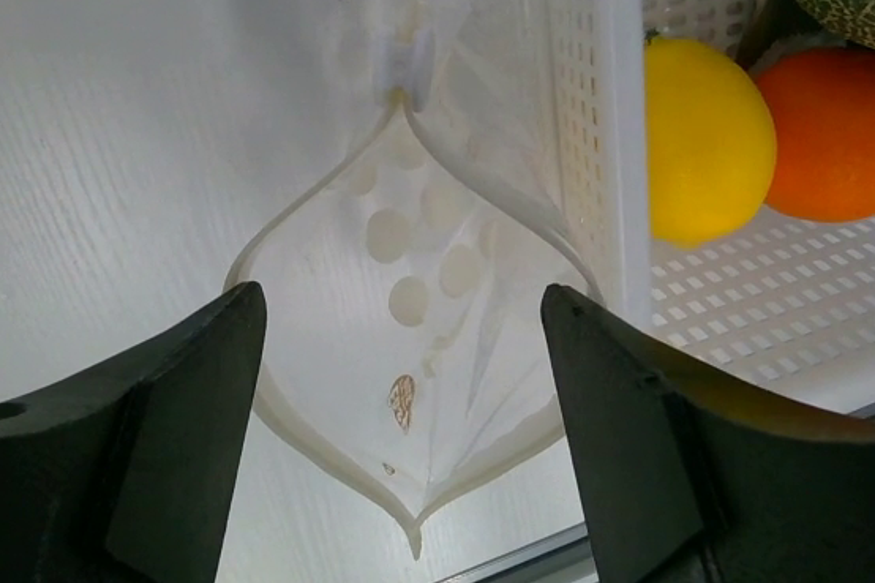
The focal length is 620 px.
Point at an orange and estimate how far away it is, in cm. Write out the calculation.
Location: (844, 105)
Edge pixels: (837, 48), (837, 220)
Apparent size = 220 - 48 = 172 px
True size ~ 7.2 cm
Distance from the camera = focal length * true size / apparent size = 620 * 7.2 / 172 = 26.0 cm
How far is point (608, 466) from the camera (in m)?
0.104
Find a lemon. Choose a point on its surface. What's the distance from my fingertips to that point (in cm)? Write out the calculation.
Where the fingertips would meet: pixel (408, 302), depth ~ 14.9 cm
Lemon: pixel (709, 128), depth ~ 23.1 cm
Ahead = object depth - fingertip depth = 23.1 - 14.9 = 8.2 cm
Right of the fingertips ~ 11.3 cm
Down from the fingertips ~ -5.4 cm
Straight-line distance = sqrt(ahead**2 + right**2 + down**2) = sqrt(8.2**2 + 11.3**2 + (-5.4)**2) = 15.0 cm
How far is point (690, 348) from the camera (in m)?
0.259
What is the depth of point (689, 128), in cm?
23.1
